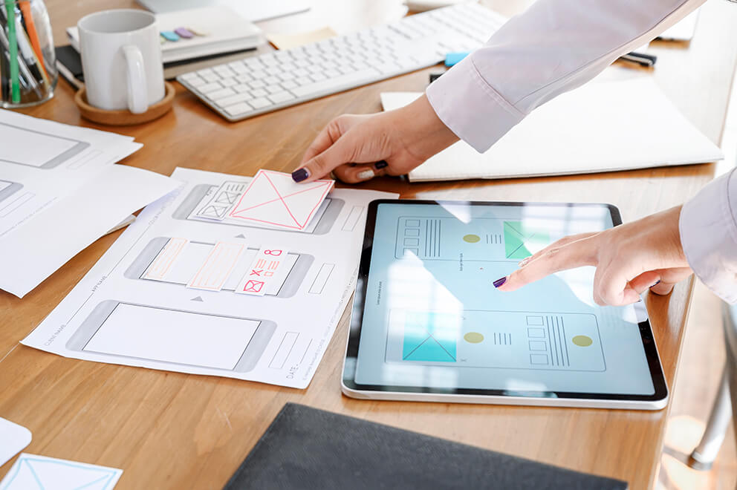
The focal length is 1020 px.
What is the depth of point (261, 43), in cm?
141.9
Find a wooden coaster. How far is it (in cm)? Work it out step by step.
Position in the image: (125, 113)
Opposite edges: (80, 112), (171, 107)
Apparent span = √((171 − 80)² + (112 − 107)²) = 91 px
Real span ≈ 10.9 cm
Depth = focal length × real span / apparent span = 1020 × 10.9 / 91 = 122.2 cm
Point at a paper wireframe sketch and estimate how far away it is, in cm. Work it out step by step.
Position in the image: (233, 293)
Opposite edges: (22, 341), (358, 257)
Apparent span = √((358 − 22)² + (341 − 257)²) = 346 px
Real span ≈ 32.6 cm
Depth = focal length × real span / apparent span = 1020 × 32.6 / 346 = 96.1 cm
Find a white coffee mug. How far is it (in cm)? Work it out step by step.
Position in the image: (121, 59)
Opposite edges: (111, 10), (134, 113)
Apparent span = √((134 − 111)² + (113 − 10)²) = 106 px
Real span ≈ 12.3 cm
Depth = focal length × real span / apparent span = 1020 × 12.3 / 106 = 118.4 cm
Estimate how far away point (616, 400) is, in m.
0.85
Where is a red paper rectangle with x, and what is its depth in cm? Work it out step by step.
Position in the image: (281, 200)
Opposite edges: (230, 211), (327, 194)
Apparent span = √((327 − 230)² + (211 − 194)²) = 98 px
Real span ≈ 10.4 cm
Depth = focal length × real span / apparent span = 1020 × 10.4 / 98 = 108.2 cm
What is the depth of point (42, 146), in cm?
115.5
